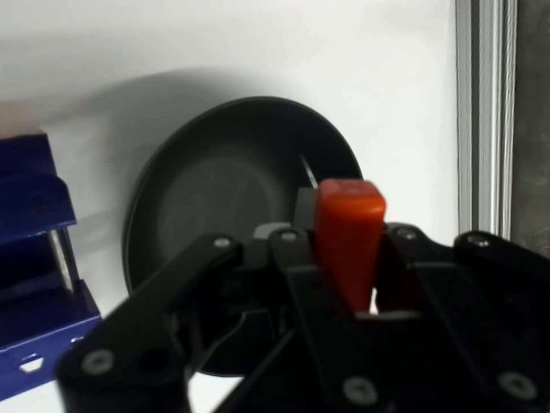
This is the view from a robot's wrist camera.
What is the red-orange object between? The black gripper's fingers
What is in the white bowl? The bowl is black, not white.
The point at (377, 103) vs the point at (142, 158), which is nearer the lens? The point at (142, 158)
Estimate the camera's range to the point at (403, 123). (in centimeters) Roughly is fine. 39 cm
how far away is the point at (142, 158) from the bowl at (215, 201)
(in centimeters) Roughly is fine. 6 cm
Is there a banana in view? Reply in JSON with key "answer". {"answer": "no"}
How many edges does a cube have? A cube has 12 edges.
